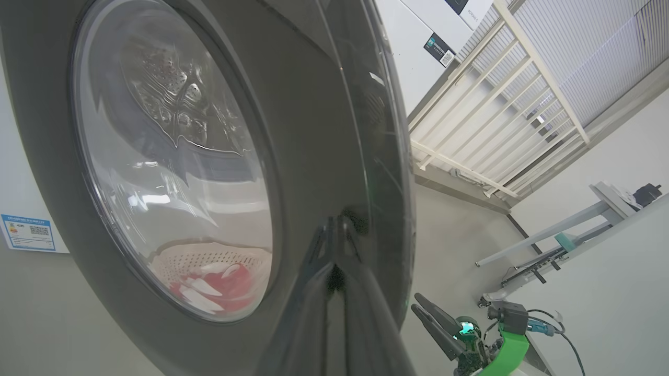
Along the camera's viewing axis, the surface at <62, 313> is 480 mm out.
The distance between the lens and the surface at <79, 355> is 452 mm.
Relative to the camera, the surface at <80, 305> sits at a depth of 499 mm.
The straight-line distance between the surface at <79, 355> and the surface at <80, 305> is 98 mm.
